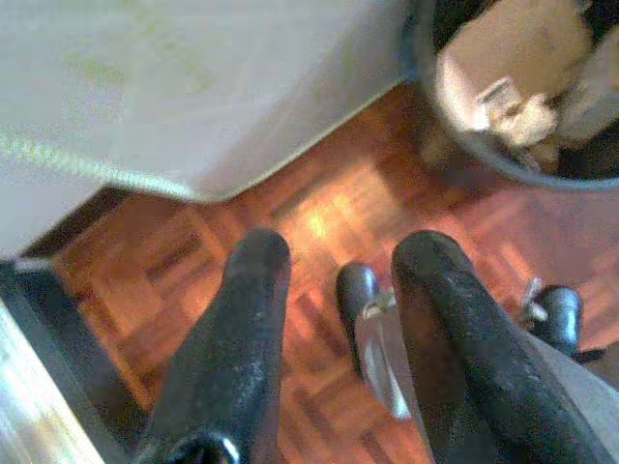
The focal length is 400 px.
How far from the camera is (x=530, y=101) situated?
1.457ft

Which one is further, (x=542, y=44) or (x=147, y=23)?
(x=542, y=44)

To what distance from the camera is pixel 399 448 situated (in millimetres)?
606

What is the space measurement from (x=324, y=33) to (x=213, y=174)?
210 millimetres

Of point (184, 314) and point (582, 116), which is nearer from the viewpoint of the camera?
point (582, 116)

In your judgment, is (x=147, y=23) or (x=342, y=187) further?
(x=342, y=187)

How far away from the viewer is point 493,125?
451 mm

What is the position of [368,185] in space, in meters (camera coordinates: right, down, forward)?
(0.090, -0.076, 0.631)

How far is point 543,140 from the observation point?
467 mm

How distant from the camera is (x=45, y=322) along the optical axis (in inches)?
22.80

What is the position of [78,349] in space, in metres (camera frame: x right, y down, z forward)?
(-0.369, 0.186, 0.603)

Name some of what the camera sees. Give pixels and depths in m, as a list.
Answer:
- bin (513,87): 0.436 m

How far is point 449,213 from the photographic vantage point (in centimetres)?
61.9

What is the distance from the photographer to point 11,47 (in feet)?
0.592

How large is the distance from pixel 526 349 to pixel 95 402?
0.649 metres

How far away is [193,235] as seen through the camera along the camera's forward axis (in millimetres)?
652

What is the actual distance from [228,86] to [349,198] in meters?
0.351

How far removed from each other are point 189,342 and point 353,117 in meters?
0.610
